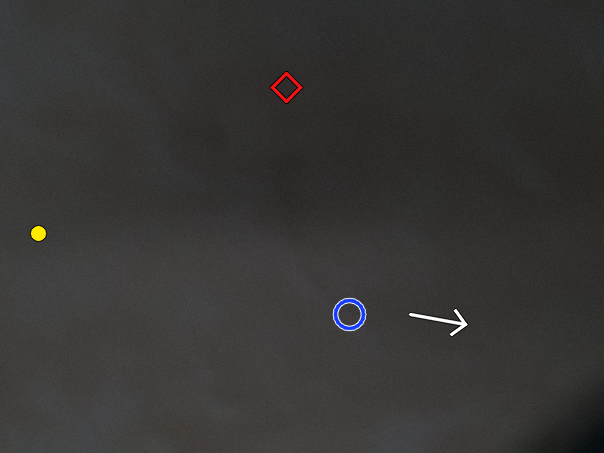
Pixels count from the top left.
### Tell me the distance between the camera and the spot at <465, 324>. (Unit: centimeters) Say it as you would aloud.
Fourteen centimetres

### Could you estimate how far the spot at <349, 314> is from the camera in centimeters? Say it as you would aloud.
Fourteen centimetres

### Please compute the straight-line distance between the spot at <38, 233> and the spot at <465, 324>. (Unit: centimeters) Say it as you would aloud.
Eleven centimetres

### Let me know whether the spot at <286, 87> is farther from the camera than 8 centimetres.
Yes

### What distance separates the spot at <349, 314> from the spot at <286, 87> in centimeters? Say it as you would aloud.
Five centimetres

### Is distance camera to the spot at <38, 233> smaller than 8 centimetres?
No

